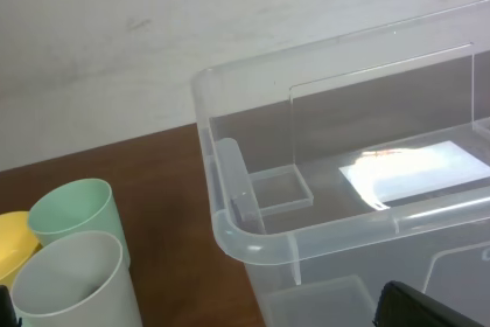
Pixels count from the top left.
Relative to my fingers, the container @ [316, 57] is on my right.
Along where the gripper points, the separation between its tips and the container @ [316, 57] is 31.6 centimeters.
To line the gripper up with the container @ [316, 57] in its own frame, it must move 0.7 centimeters up.
